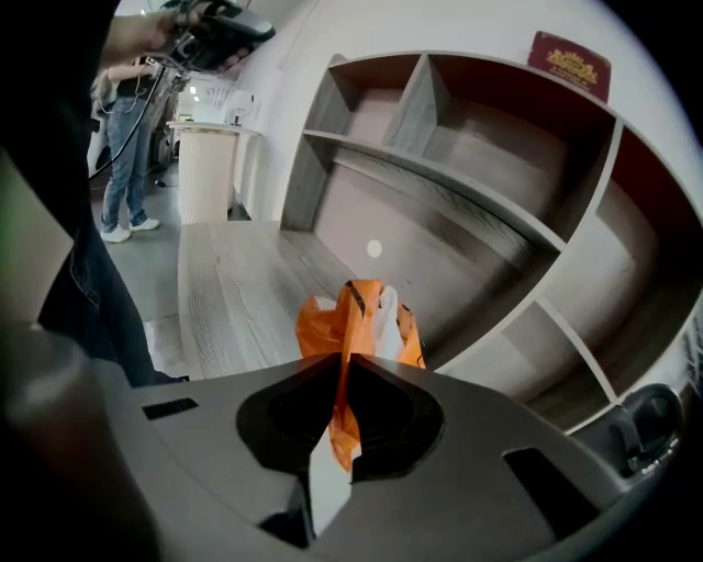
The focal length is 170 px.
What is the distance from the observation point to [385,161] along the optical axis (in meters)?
0.364

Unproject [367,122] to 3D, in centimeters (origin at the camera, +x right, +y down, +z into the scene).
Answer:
(5.6, -45.0, 37.8)

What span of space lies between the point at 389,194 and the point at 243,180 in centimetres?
165.0

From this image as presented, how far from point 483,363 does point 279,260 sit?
0.572m

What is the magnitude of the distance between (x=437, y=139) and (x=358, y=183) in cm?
24.1

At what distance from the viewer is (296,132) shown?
614 mm

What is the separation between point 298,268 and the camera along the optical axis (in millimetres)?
447

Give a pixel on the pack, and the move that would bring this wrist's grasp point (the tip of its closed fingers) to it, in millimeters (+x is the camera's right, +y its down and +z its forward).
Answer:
(359,316), offset (15, -26, 0)

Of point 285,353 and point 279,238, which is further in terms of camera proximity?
point 279,238

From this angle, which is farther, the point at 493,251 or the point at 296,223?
the point at 296,223

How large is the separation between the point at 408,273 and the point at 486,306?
0.193 metres

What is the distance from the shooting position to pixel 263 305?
0.312 metres

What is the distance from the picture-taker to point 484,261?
272 mm

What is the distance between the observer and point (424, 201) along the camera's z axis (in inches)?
12.92

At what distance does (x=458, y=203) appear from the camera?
10.94 inches

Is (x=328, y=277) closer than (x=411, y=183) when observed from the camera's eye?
No

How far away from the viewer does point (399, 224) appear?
1.278 feet

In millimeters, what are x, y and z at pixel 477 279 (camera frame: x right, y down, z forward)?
(265, 6, 290)
